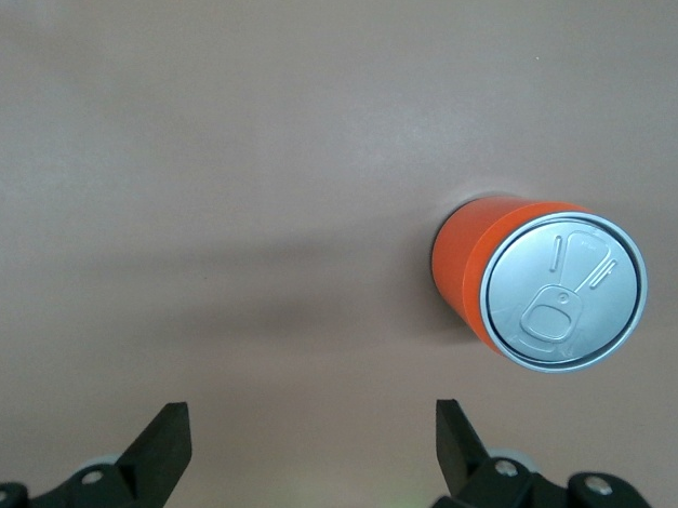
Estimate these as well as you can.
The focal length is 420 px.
Query: What depth does the camera see the surface at <154, 105> at, in centimetres? Reply in plain English.
Result: The estimated depth of the surface at <154, 105> from the camera is 58.6 cm.
Query: what is distance of the surface at <643, 373> to the camera
[centimetres] Reply in plain English.
Result: Along the camera's viewing axis, the surface at <643, 373> is 63.7 cm out.
Query: If you measured straight from the surface at <643, 373> to the surface at <374, 248> with a ruler, what would you get, in centimetres? Reply in plain English.
Result: The direct distance between the surface at <643, 373> and the surface at <374, 248> works out to 46.2 cm.
Query: What distance separates the surface at <438, 234> from the camera, in centimetres? Reply in plain English.
Result: The range from the camera to the surface at <438, 234> is 60.4 cm.
Query: Check whether the distance from the camera to the surface at <374, 248> is below 100 cm.
Result: Yes.
Query: Camera distance of the surface at <630, 88>, in centimetres? Reply in plain English.
Result: The surface at <630, 88> lies at roughly 56.5 cm from the camera.
Query: Say the depth of the surface at <220, 364>. [centimetres] Reply in plain English.
Result: The depth of the surface at <220, 364> is 65.4 cm.
